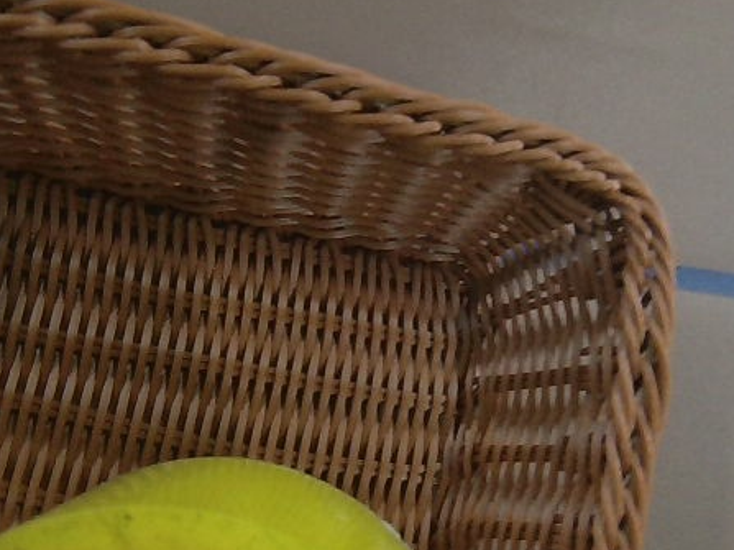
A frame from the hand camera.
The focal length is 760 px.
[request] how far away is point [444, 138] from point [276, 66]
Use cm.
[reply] Approximately 4.9 cm.
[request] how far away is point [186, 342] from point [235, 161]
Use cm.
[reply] Approximately 6.0 cm.
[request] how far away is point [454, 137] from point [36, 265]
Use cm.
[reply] Approximately 13.1 cm.
